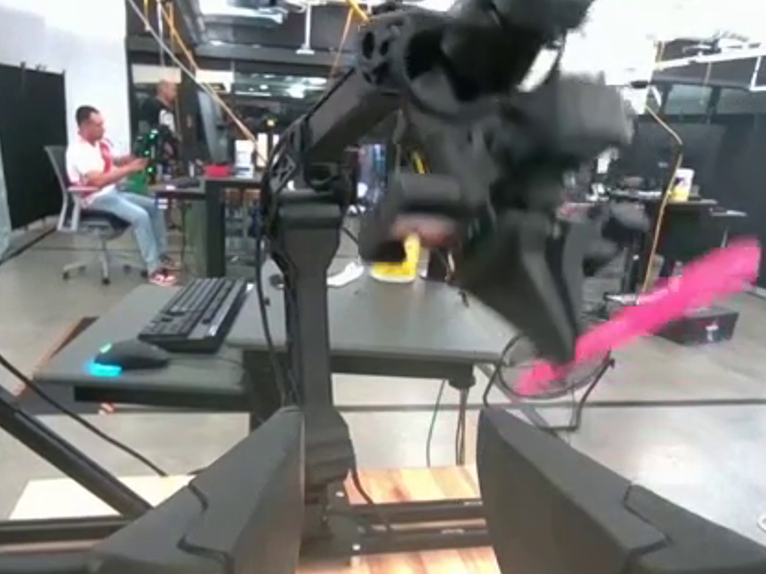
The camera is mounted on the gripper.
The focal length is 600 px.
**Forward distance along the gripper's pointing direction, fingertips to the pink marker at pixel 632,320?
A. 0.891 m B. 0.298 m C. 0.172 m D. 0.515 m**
C

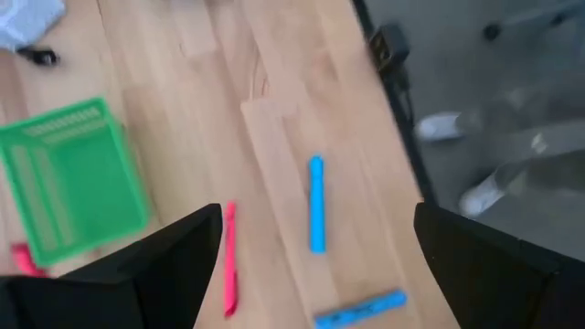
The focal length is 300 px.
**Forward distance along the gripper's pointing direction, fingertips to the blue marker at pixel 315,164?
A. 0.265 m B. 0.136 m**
A

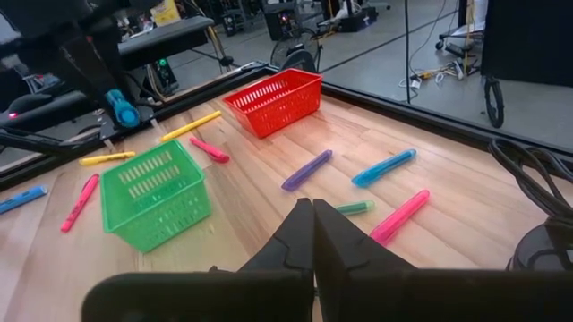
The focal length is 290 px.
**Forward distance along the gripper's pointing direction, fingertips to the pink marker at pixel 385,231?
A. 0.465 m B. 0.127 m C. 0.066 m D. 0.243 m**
B

